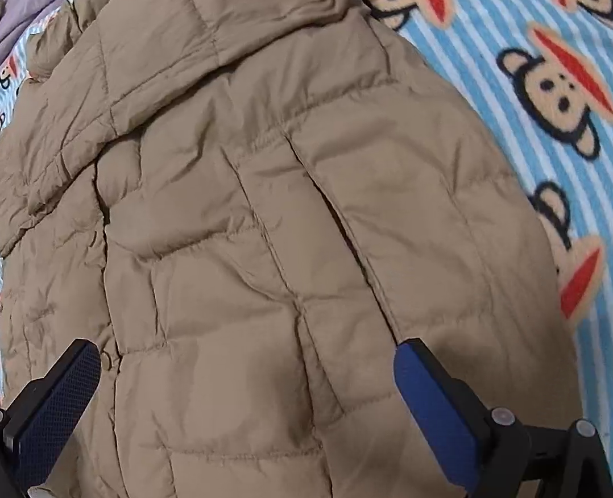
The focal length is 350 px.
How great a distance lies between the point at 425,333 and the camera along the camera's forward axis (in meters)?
0.143

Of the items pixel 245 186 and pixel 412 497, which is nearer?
pixel 412 497

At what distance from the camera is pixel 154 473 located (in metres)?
0.173

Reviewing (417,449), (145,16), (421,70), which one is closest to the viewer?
(417,449)

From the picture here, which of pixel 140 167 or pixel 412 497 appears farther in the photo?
pixel 140 167

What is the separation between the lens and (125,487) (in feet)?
0.586

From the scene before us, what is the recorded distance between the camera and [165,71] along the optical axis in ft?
0.666

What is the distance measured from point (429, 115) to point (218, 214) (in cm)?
12.6

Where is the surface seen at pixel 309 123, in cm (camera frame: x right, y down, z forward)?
(0.3, -6.8, 18.2)

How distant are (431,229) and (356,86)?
0.277 feet

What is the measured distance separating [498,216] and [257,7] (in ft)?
0.608

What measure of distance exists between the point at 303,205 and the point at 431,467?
140 mm

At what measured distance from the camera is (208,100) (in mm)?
199

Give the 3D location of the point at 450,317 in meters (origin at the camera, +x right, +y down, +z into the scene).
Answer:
(0.063, 0.029, 0.140)

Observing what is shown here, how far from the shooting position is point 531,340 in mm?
126

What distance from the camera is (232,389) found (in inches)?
6.61

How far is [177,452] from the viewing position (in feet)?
0.566

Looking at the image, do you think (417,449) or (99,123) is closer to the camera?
(417,449)

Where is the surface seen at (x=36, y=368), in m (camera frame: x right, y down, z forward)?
(-0.277, 0.131, 0.270)

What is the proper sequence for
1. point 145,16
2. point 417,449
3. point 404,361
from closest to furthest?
point 404,361, point 417,449, point 145,16

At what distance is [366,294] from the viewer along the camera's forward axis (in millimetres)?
155

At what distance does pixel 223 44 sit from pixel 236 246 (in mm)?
129

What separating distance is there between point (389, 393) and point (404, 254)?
0.062 m
